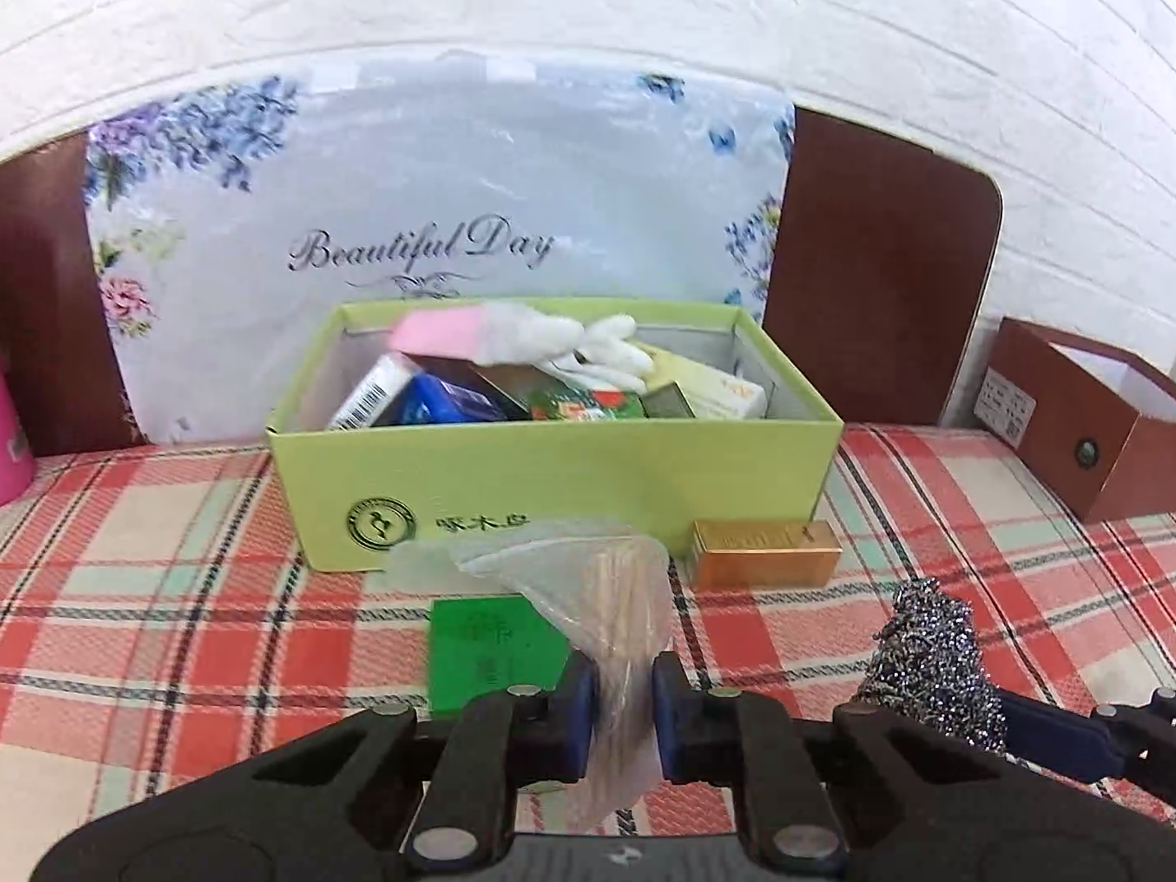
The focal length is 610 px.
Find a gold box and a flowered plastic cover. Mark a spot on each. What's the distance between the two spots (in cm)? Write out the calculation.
Gold box: pixel (735, 555), depth ≈ 30.9 cm
Flowered plastic cover: pixel (254, 206), depth ≈ 29.6 cm
Gap across the image ≈ 35.9 cm
Depth gap = 30.9 - 29.6 = 1.3 cm
Straight-line distance = sqrt(gap across the image^2 + depth gap^2) = sqrt(35.9^2 + 1.3^2) = 35.9 cm
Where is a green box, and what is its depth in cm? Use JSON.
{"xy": [374, 489], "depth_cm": 26.7}
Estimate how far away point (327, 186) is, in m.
0.30
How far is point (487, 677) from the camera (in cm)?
24.0
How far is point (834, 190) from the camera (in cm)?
37.1
